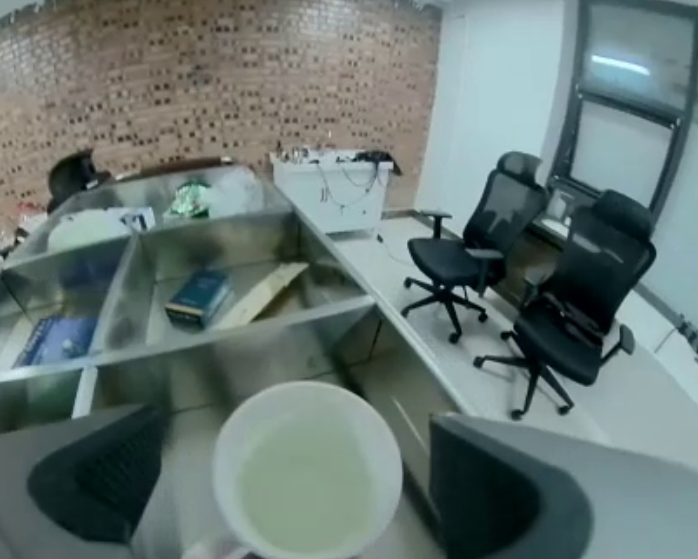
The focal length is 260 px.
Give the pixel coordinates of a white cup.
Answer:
(307, 472)

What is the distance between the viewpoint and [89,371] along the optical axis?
112mm

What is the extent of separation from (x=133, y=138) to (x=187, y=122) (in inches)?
19.22

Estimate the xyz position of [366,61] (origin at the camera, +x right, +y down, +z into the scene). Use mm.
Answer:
(261, -2078, 2138)

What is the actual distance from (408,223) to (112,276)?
10.345 ft

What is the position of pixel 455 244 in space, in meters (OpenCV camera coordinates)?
(0.729, -0.235, 1.785)

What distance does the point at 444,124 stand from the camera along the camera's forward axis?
2.64m

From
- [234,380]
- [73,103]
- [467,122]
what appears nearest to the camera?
[234,380]

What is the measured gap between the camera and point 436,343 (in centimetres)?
169.0

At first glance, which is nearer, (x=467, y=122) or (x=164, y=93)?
(x=164, y=93)

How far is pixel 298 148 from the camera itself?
7.633 ft

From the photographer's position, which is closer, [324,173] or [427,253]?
[427,253]

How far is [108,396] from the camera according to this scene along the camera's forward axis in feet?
0.40

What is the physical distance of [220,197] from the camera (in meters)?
0.44

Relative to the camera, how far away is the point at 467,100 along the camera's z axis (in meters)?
2.29

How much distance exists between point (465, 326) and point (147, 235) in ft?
6.45

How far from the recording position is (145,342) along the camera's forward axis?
0.22m

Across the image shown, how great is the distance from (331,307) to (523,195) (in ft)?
5.60
